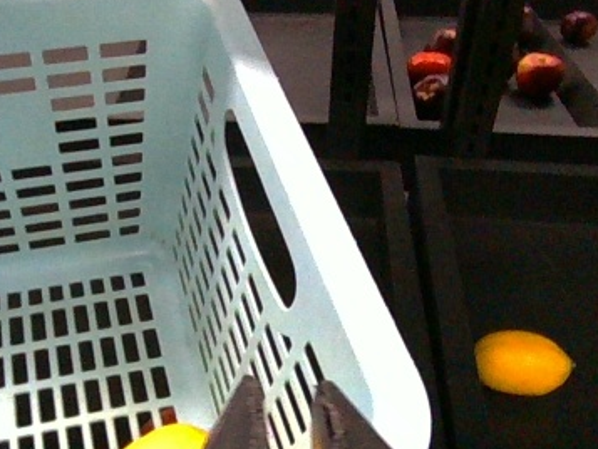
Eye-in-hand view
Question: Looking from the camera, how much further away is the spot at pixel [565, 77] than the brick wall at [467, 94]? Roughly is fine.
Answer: I can't spot any brick wall.

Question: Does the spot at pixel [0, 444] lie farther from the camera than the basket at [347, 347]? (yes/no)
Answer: yes

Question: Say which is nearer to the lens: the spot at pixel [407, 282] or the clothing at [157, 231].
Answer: I can't tell, because I don't see any clothing.

